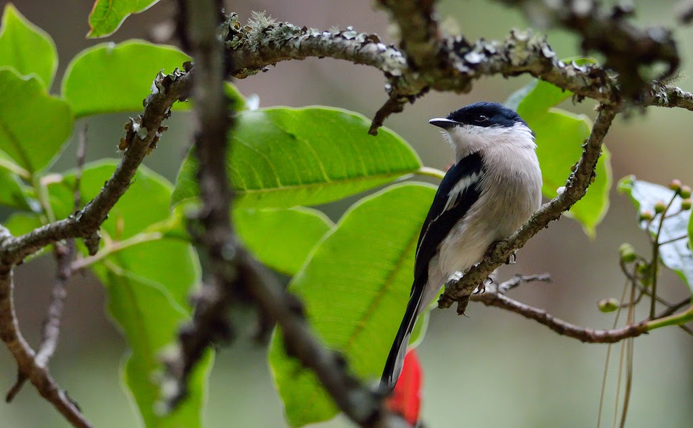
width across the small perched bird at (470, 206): 42 millimeters
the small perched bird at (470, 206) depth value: 483 millimeters
